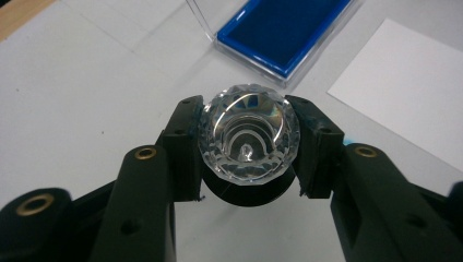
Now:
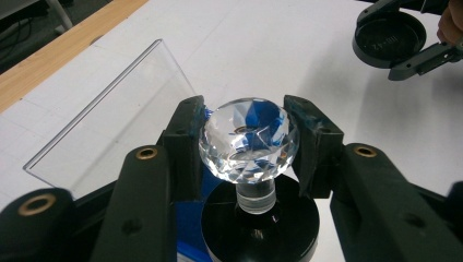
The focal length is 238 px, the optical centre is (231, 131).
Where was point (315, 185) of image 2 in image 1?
on the gripper
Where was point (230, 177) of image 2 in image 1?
moved
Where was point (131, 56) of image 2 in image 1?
out of view
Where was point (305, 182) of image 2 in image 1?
on the gripper
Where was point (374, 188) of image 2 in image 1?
on the gripper
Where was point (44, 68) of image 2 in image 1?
out of view
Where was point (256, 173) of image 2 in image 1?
moved
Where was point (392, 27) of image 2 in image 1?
out of view
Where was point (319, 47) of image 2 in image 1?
out of view
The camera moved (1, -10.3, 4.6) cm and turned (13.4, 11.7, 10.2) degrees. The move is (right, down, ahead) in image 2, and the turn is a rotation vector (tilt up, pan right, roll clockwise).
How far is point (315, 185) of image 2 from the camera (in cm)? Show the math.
In image 1: it moves with the camera, so can't triangulate
Depth by eye ≈ 8.7 cm
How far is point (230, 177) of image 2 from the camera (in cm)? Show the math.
In image 1: it moved, so can't triangulate
Depth by eye ≈ 8.9 cm
